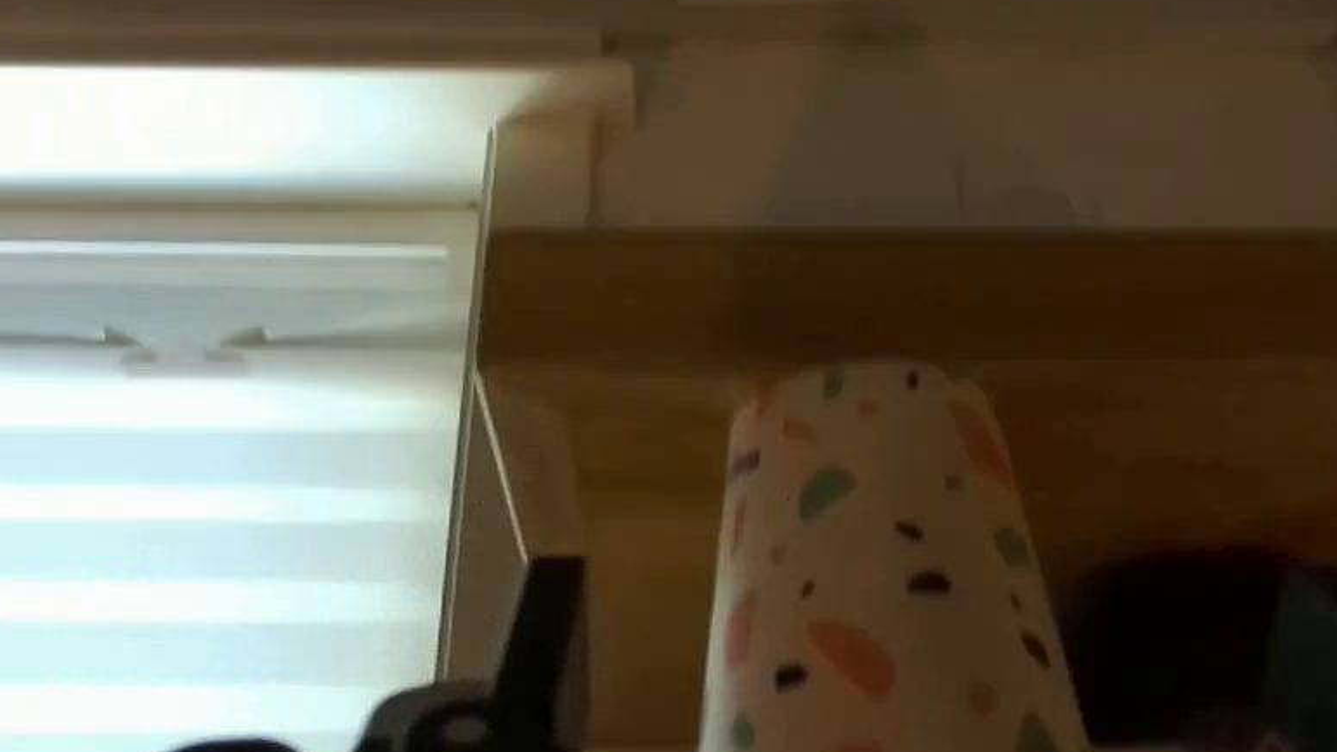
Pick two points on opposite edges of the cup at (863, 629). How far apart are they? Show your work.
True size ≈ 6.6 cm
Edges: (709, 635), (1052, 623)
Size in pixels = √((1052 - 709)² + (635 - 623)²) = 343 px
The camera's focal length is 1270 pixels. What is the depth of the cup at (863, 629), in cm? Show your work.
Distance = focal length × true size / size in pixels = 1270 × 6.6 / 343 = 24.4 cm
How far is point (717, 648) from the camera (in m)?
0.253
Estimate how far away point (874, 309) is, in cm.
27.5
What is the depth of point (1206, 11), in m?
0.768
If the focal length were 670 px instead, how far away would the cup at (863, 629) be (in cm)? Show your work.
Distance = focal length × true size / size in pixels = 670 × 6.6 / 343 = 12.9 cm
